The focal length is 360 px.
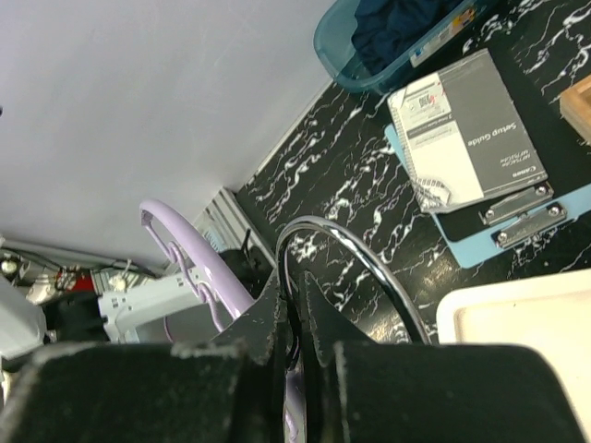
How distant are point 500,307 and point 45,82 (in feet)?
2.401

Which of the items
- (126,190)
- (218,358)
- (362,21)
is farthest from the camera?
(126,190)

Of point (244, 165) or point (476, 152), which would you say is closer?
point (476, 152)

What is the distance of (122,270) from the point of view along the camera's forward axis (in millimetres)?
899

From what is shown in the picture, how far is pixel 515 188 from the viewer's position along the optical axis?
533mm

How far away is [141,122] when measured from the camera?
721mm

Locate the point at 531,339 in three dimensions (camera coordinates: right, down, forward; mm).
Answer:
(186, 91, 286)

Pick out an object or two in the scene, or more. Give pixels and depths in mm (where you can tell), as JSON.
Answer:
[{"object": "blue clipboard", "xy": [518, 232], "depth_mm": 521}, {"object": "teal bin", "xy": [368, 68]}, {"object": "booklet", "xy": [470, 130], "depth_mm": 591}, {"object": "dark navy shorts", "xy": [397, 23], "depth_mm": 653}]

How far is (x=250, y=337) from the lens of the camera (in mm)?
78

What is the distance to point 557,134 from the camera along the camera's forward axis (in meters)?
0.527

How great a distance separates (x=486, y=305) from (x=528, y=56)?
48.8 centimetres

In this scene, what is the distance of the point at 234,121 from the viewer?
82.6cm

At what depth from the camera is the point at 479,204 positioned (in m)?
0.560

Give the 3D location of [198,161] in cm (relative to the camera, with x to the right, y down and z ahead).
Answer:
(-23.8, -14.9, 84.9)

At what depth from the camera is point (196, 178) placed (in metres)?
0.875

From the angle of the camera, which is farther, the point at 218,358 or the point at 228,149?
the point at 228,149

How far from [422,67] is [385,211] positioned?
0.281 meters

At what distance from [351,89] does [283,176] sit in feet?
0.805
